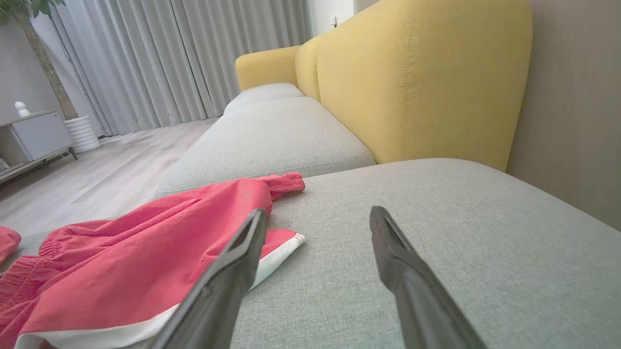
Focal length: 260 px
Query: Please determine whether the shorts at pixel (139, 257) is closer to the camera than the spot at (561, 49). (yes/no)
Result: Yes.
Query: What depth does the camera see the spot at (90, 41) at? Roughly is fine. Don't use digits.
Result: Ten feet.
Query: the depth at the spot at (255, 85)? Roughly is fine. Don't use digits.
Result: Nine feet.
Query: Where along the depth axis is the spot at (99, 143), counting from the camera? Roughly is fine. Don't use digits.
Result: Nine feet.
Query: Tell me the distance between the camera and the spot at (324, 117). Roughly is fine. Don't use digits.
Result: Three feet.
